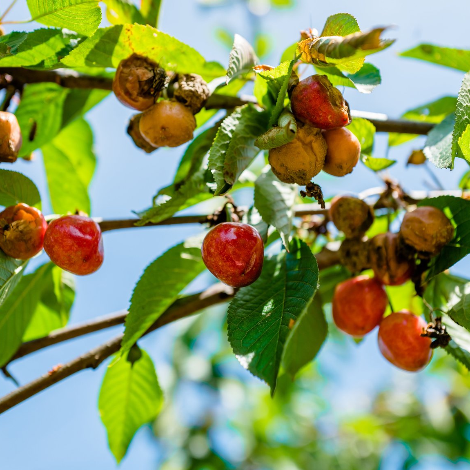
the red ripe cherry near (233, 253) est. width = 19 millimeters
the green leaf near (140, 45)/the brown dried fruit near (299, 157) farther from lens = the green leaf
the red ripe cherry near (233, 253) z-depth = 220 millimeters
